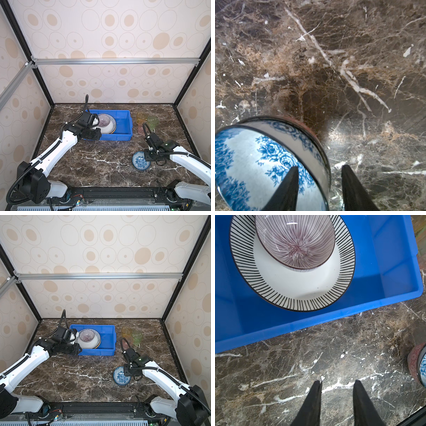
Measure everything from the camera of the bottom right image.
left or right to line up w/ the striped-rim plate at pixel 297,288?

Left.

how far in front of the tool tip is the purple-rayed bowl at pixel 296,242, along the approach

19.1 cm.

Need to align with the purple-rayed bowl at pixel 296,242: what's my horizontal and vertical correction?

Left: 7.1 cm; up: 11.0 cm.

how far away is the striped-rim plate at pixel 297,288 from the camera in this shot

22.5 cm.

